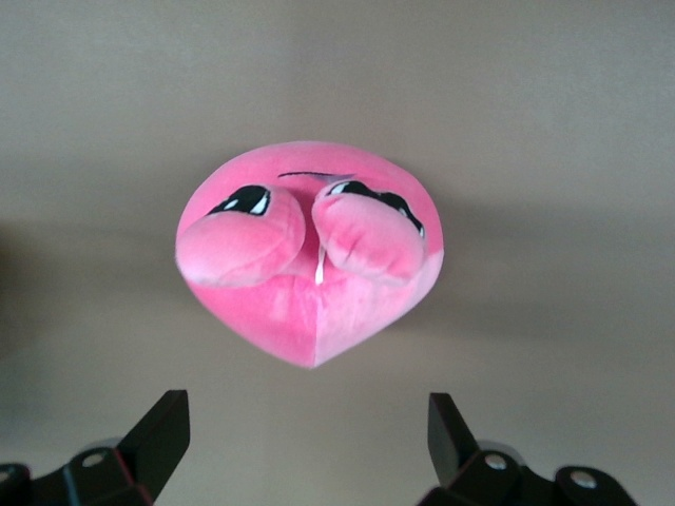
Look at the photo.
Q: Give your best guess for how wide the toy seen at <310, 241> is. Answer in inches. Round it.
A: 6 inches.
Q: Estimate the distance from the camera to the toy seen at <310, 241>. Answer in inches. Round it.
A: 8 inches.
